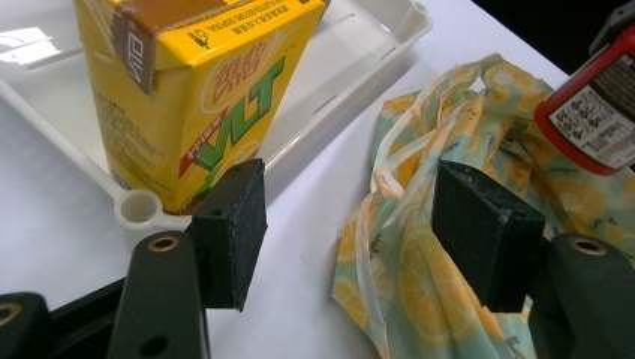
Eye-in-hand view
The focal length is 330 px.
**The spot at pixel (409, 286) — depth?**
15.4 cm

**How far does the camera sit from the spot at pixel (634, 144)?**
18.5 cm

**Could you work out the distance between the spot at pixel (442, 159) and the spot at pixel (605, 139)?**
10.7 cm

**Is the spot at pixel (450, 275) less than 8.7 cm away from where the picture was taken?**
no

